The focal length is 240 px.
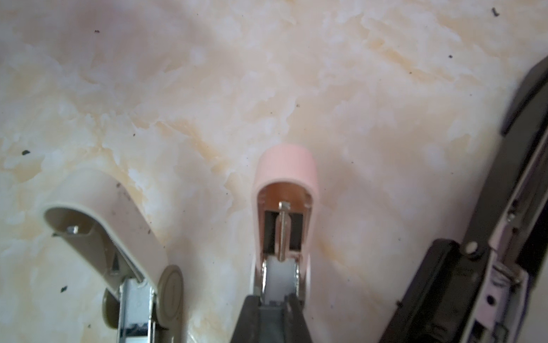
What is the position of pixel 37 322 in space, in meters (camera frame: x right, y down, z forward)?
(-0.129, 0.077, 0.124)

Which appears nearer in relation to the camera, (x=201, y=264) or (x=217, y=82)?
(x=201, y=264)

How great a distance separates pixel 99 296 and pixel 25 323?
41 millimetres

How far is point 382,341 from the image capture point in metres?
0.117

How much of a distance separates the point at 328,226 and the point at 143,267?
3.70 inches

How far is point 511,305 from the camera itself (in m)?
0.097

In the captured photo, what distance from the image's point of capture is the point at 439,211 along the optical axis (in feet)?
0.449

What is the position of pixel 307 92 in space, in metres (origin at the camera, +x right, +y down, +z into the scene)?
(0.023, -0.051, 0.164)

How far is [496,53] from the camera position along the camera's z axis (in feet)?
0.553

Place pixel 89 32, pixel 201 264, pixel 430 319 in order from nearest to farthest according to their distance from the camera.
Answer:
pixel 430 319
pixel 201 264
pixel 89 32

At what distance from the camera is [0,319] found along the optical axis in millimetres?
125

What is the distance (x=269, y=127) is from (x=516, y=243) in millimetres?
133

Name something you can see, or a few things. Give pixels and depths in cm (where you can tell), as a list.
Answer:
- open small pink plastic stapler [285, 196]
- marbled beige table [189, 71]: 17.2 cm
- flat grey metal staple strip [272, 330]: 8.3 cm

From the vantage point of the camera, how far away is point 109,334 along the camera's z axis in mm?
122

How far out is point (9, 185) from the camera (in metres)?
0.149

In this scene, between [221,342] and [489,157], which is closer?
[221,342]

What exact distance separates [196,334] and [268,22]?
7.90 inches

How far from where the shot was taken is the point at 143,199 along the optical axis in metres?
0.144
